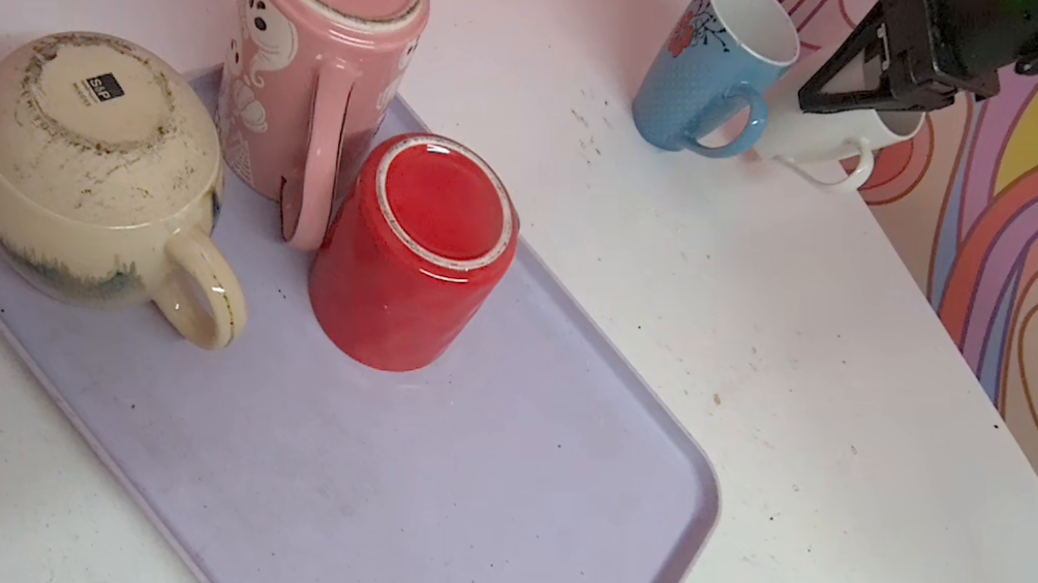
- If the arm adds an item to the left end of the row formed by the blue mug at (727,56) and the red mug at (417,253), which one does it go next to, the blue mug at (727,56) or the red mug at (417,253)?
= the red mug
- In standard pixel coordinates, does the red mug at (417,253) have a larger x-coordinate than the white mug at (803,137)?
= no
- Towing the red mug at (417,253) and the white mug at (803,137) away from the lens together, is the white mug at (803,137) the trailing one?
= no
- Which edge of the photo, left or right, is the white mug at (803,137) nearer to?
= right
